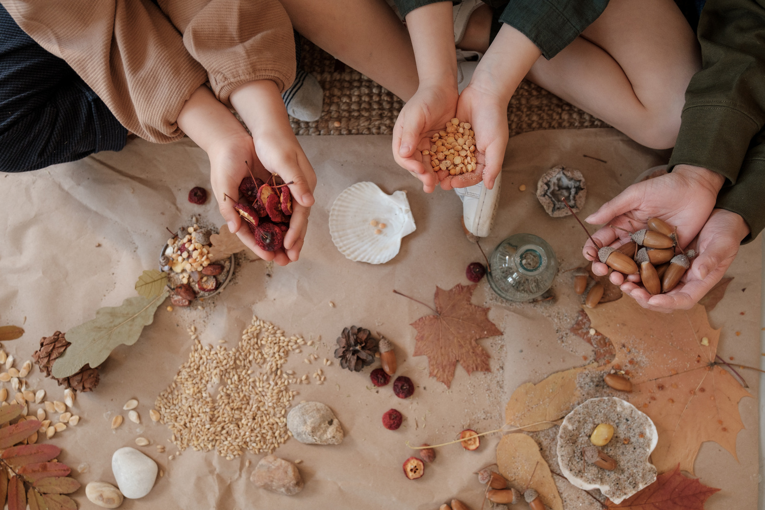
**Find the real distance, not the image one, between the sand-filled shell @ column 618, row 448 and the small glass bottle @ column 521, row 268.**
Straight line: 23cm.

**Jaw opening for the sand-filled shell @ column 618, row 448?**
Roughly 11cm.

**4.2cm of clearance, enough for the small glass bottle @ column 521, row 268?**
no

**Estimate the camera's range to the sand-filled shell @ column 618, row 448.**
About 64cm.

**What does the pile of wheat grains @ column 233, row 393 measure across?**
That'd be about 17cm.

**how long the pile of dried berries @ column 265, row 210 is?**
Somewhere around 7cm.

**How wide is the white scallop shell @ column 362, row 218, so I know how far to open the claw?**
10cm

